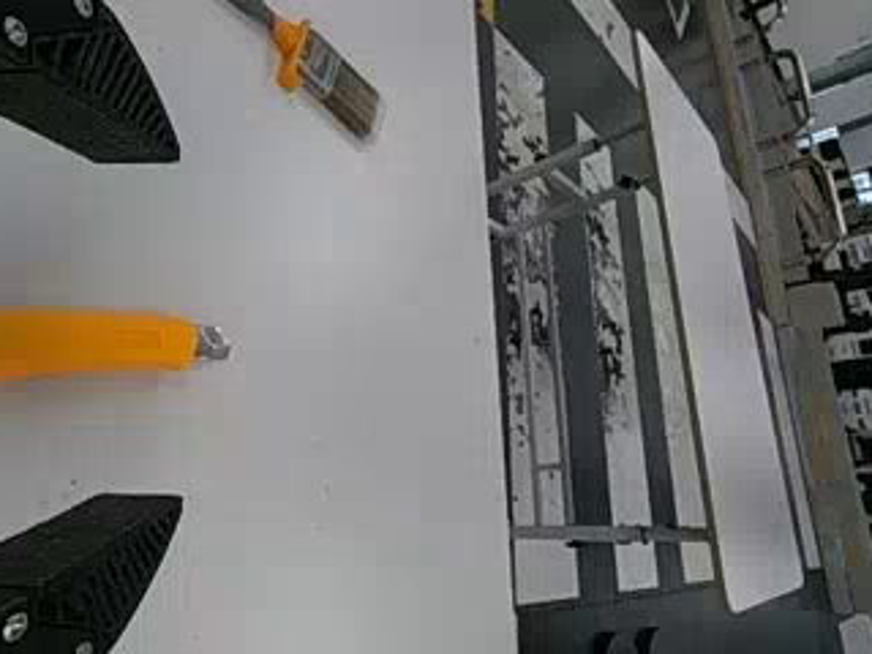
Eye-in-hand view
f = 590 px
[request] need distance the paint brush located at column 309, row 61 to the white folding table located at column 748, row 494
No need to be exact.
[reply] 115 cm.
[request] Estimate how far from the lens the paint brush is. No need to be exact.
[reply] 45 cm.
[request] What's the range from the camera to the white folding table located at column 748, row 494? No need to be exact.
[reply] 115 cm.
